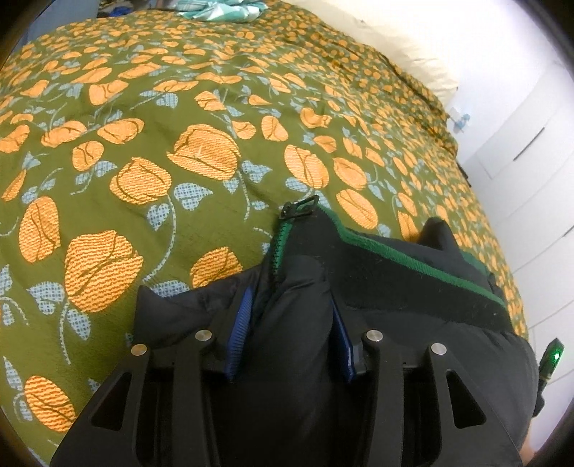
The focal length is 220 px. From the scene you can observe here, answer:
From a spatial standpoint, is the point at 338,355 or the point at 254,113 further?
the point at 254,113

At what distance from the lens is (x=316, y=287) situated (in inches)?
4.14

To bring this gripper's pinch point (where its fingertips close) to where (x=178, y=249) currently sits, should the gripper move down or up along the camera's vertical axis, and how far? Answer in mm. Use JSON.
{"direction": "up", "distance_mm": 29}

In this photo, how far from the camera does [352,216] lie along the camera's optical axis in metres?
0.189

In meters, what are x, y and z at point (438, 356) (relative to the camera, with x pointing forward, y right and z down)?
(0.058, 0.056, 0.043)

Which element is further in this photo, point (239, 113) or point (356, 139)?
point (356, 139)

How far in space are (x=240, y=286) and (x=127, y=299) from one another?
0.187 feet

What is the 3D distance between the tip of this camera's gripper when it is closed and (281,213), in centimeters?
5.4

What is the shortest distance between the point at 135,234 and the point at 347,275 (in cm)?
11.3

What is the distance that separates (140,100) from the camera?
5.19 inches

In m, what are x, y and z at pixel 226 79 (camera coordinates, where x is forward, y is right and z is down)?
(0.207, -0.070, -0.189)

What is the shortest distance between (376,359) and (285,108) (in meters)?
0.266

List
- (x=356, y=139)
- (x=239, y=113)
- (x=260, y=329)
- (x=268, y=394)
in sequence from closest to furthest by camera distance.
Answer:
(x=268, y=394)
(x=260, y=329)
(x=239, y=113)
(x=356, y=139)

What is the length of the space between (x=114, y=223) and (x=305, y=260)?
102 millimetres

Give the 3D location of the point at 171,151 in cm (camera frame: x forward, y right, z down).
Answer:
(12.2, -7.4, -5.7)

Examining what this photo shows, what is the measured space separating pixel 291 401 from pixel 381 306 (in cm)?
7.3

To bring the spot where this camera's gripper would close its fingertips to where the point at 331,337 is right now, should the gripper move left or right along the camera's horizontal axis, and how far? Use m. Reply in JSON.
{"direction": "right", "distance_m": 0.021}

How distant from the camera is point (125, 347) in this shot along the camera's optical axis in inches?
2.79

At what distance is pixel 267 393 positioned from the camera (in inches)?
2.62

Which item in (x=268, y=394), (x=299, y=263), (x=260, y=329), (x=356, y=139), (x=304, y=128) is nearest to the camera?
(x=268, y=394)

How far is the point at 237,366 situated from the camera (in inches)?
2.88

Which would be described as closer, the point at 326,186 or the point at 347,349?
the point at 347,349

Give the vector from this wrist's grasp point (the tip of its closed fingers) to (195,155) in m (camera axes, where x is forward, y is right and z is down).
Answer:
(0.000, -0.059, -0.089)

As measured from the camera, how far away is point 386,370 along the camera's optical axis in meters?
0.057

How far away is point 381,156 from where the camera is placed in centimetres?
30.3

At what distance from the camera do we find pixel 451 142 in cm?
93.6

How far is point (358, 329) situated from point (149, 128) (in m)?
0.174
